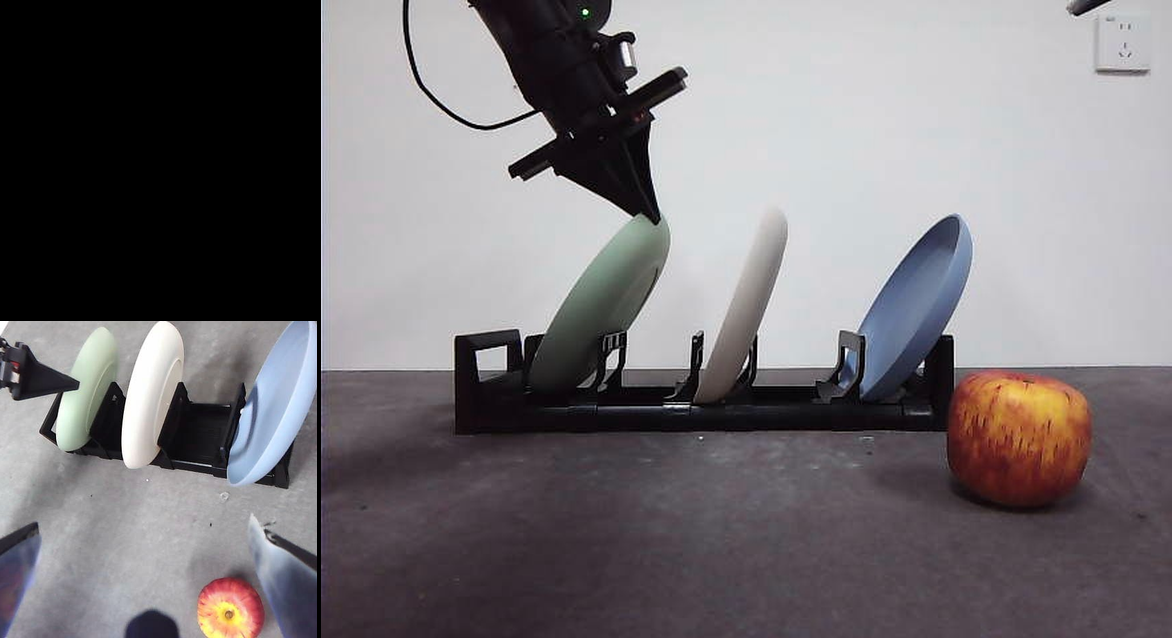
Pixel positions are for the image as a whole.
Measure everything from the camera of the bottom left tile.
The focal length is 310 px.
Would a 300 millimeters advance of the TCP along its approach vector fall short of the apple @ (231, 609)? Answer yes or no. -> no
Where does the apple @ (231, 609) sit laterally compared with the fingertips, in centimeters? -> 8.7 centimeters to the right or so.
